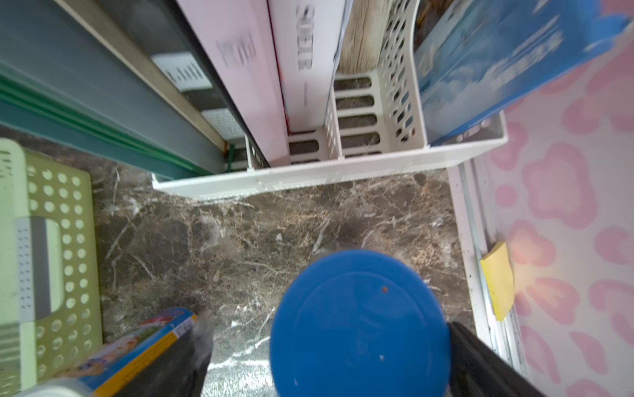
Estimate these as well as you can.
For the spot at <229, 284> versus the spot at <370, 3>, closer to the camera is the spot at <370, 3>.
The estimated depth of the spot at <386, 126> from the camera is 0.30 m.
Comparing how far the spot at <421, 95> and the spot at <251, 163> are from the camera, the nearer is the spot at <251, 163>.
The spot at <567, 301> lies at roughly 0.27 m from the camera.
